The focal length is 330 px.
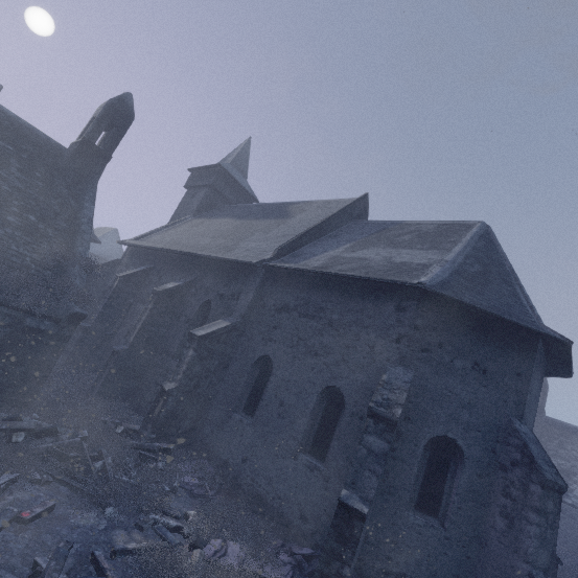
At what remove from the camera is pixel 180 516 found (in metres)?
7.79

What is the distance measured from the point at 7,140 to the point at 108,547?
14.0 metres

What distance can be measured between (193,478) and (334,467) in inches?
164

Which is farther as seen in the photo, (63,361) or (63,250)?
(63,361)

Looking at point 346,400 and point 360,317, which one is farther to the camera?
point 360,317

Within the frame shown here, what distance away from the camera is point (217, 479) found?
1025 centimetres

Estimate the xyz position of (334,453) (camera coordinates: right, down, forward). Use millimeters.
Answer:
(1184, 4139, 8496)

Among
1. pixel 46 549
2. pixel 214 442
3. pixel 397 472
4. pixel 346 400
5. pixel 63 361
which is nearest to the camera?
pixel 46 549

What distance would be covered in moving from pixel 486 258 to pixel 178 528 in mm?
11086

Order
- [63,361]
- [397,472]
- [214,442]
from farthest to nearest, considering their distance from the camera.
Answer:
[63,361] → [214,442] → [397,472]

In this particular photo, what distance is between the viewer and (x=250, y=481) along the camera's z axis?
966 centimetres

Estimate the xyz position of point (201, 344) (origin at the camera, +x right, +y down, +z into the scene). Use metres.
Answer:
(-2.89, 1.83, 11.33)

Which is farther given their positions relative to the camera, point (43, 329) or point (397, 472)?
point (43, 329)

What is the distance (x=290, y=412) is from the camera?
32.2 ft

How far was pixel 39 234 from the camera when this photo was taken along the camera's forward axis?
11.5 meters

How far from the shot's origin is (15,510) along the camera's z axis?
6157mm

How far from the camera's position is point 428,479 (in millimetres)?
7932

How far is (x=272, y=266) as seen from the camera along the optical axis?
487 inches

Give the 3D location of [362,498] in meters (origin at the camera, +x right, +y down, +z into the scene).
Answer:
(1.50, 4.22, 6.80)

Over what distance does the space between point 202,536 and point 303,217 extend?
13113mm

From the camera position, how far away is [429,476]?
7.95 metres

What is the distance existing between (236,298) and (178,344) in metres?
3.32

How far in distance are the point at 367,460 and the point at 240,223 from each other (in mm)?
14851
